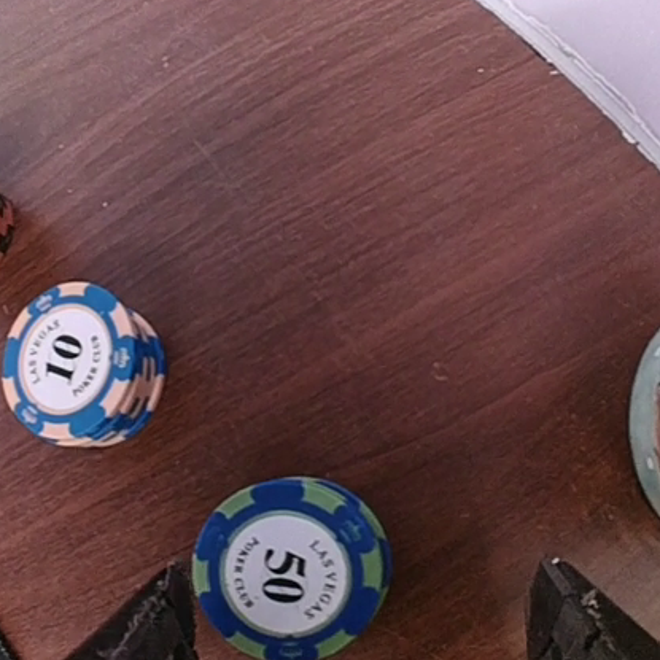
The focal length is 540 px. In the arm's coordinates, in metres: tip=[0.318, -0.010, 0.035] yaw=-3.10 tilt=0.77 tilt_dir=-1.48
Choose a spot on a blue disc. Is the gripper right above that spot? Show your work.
Blue disc: pixel (290, 560)
Going straight down, the gripper lands at: (366, 591)
Gap right in the picture: about -0.015 m
Gap up in the picture: about 0.007 m
Picture right, in the arm's axes = (cos(yaw), sin(yaw)) = (cos(-3.10), sin(-3.10)) = (-0.999, -0.042)
Picture up, in the arm's axes = (-sin(yaw), cos(yaw)) = (0.042, -0.999)
Move = gap right * picture right + gap up * picture up = -0.015 * (-0.999, -0.042) + 0.007 * (0.042, -0.999) = (0.015, -0.006) m
New position = tip + move = (0.318, -0.010) + (0.015, -0.006) = (0.333, -0.016) m
Length of the move = sqrt(0.015^2 + (-0.006)^2) = 0.016 m
Lined up (within 0.02 m)? 0.016 < 0.02, so yes
